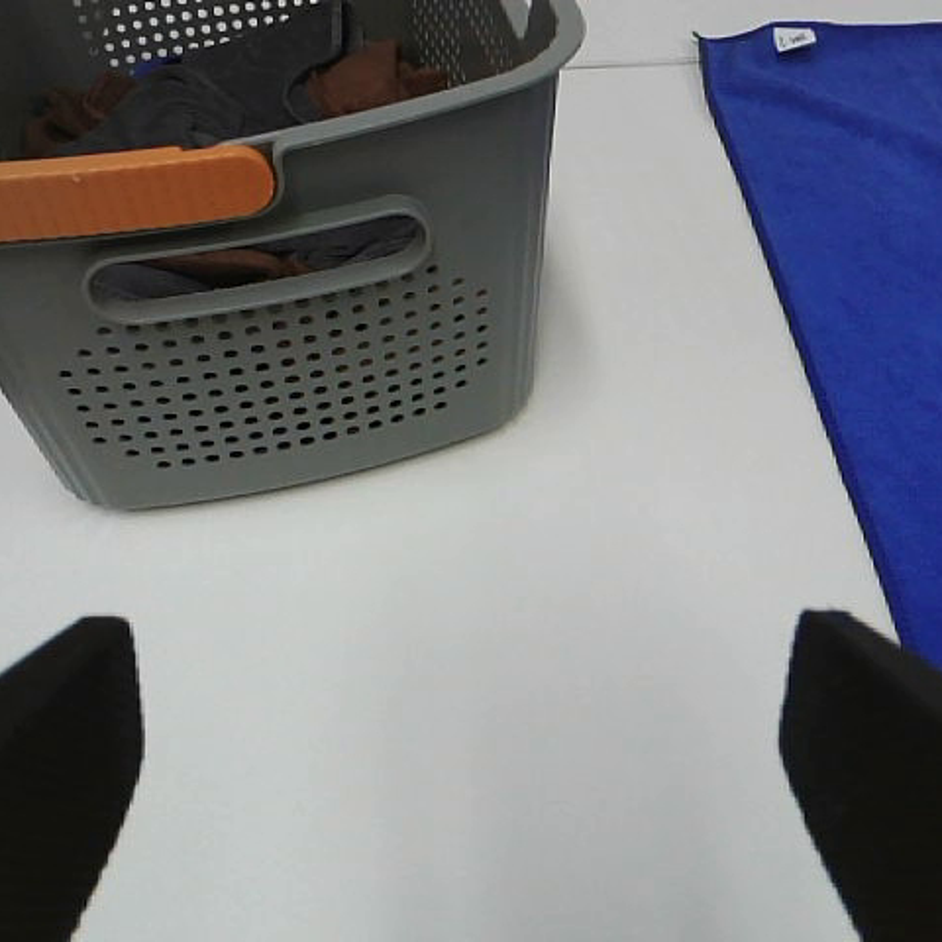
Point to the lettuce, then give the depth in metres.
no lettuce in this image

